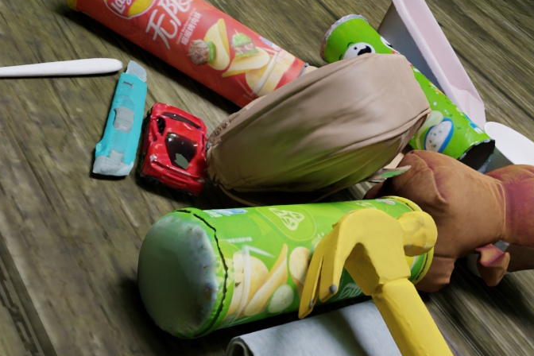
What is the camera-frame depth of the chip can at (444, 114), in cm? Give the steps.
Edges: (330, 26), (481, 170)
Real size across the line of sight ≈ 23.6 cm
Size in the image = √((481 − 330)² + (170 − 26)²) = 209 px
Focal length ≈ 730 px
Distance from the camera = focal length × real size / size in the image = 730 × 23.6 / 209 = 82.4 cm
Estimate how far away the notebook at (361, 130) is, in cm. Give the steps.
Edges: (358, 56), (358, 182)
Real size across the line of sight ≈ 13.9 cm
Size in the image = 182 − 56 = 126 px
Distance from the camera = focal length × real size / size in the image = 730 × 13.9 / 126 = 80.5 cm
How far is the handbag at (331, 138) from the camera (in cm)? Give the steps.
Edges: (215, 185), (418, 83)
Real size across the line of sight ≈ 17.6 cm
Size in the image = √((418 − 215)² + (185 − 83)²) = 227 px
Distance from the camera = focal length × real size / size in the image = 730 × 17.6 / 227 = 56.6 cm
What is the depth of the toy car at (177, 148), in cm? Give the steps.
Edges: (172, 105), (172, 189)
Real size across the line of sight ≈ 6.3 cm
Size in the image = 189 − 105 = 84 px
Distance from the camera = focal length × real size / size in the image = 730 × 6.3 / 84 = 54.8 cm
